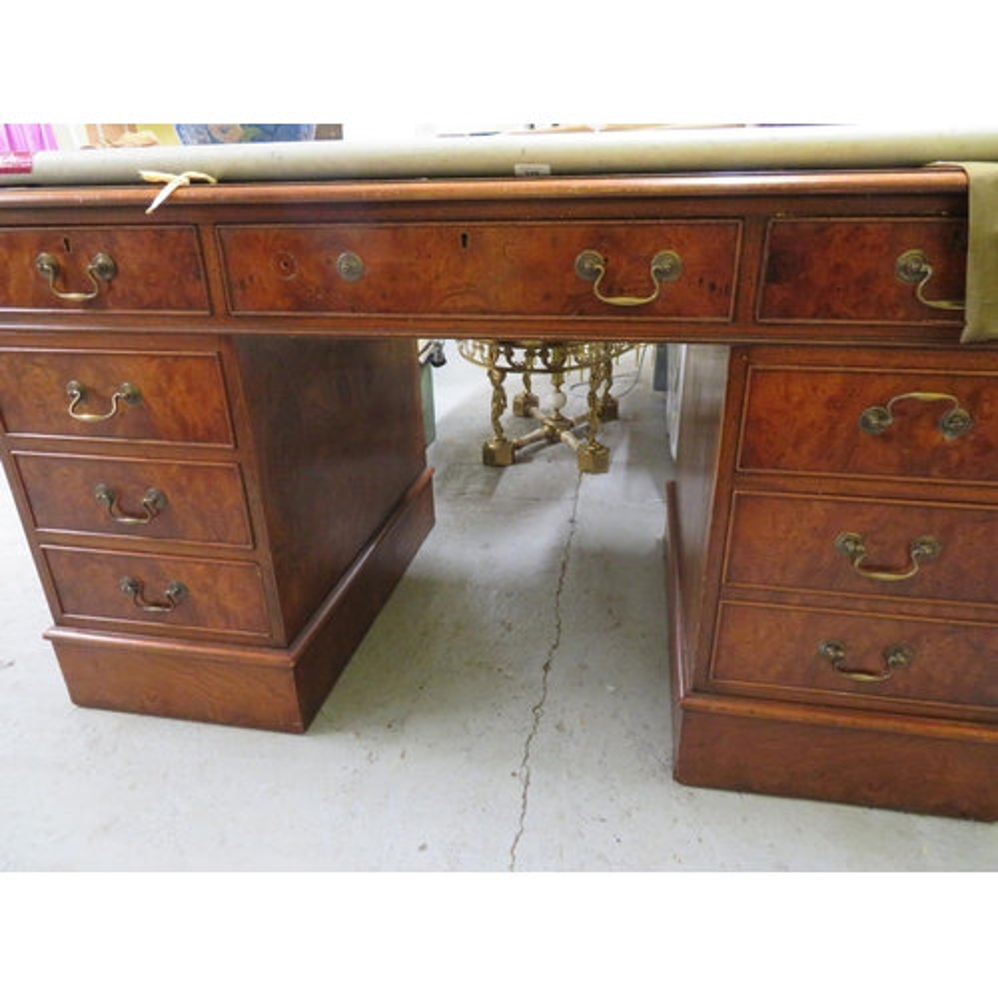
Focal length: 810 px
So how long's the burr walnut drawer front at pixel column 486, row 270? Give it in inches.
20.3

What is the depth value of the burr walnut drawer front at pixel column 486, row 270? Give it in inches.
32.5

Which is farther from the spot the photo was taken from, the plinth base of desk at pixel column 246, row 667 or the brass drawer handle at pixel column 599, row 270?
plinth base of desk

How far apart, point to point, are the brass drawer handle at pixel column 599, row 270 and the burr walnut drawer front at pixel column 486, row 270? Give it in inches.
4.5

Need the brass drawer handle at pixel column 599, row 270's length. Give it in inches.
4.0

